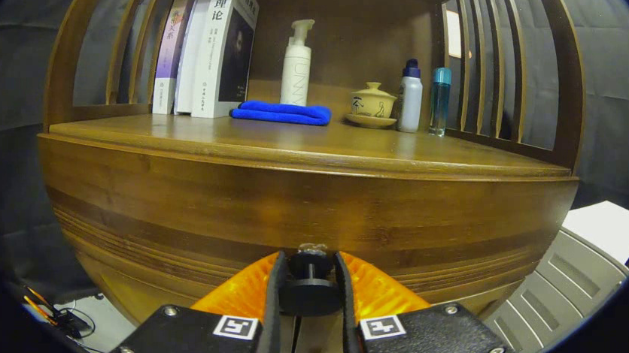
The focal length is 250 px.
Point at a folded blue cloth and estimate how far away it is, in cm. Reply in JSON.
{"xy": [281, 113], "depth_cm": 34.0}
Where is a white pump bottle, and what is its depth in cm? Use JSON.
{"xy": [296, 64], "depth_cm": 36.7}
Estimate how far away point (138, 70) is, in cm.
27.5
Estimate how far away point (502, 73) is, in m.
0.263
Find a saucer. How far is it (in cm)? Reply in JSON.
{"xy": [372, 122], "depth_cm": 37.9}
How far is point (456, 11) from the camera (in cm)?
37.3
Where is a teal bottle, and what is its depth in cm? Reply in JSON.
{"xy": [439, 100], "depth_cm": 39.8}
